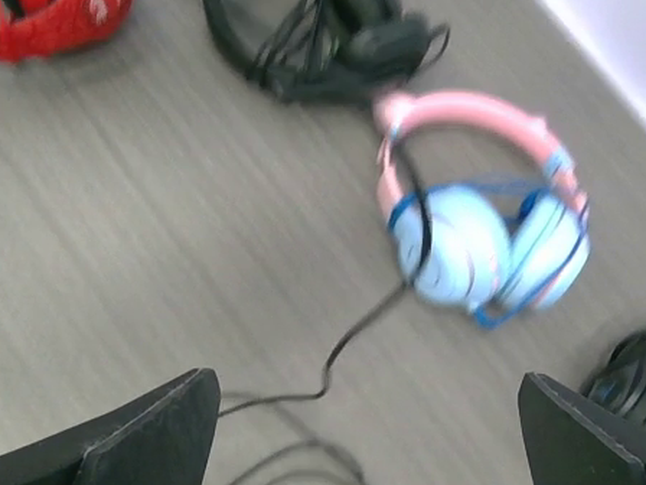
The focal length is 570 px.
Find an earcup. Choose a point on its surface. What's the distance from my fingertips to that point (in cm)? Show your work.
Where the fingertips would meet: at (365, 386), depth ≈ 14.9 cm
Earcup: at (551, 247), depth ≈ 40.6 cm
Forward = object depth - fingertip depth = 40.6 - 14.9 = 25.7 cm
Right of the fingertips ≈ 12.9 cm
Down from the fingertips ≈ -6.9 cm
Distance = √(forward² + right² + down²) = √(25.7² + 12.9² + (-6.9)²) = 29.6 cm
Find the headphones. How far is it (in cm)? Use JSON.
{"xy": [480, 264], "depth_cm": 39.3}
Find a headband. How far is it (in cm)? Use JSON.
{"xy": [400, 113], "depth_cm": 46.6}
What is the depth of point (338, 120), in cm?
48.4
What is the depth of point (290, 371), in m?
0.402
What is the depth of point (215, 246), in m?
0.418
